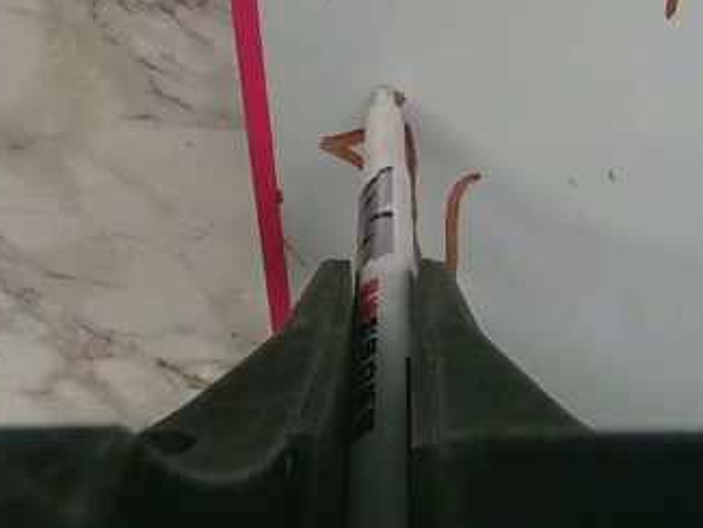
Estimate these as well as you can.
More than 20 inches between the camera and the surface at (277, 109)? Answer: no
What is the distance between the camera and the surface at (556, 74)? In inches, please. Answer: ~7.1 inches
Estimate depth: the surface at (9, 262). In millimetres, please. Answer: ~343 millimetres
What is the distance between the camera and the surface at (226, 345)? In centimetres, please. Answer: ~32.4 centimetres
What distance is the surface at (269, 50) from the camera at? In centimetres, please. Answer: ~19.3 centimetres
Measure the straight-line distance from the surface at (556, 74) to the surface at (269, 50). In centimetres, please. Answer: ~6.5 centimetres
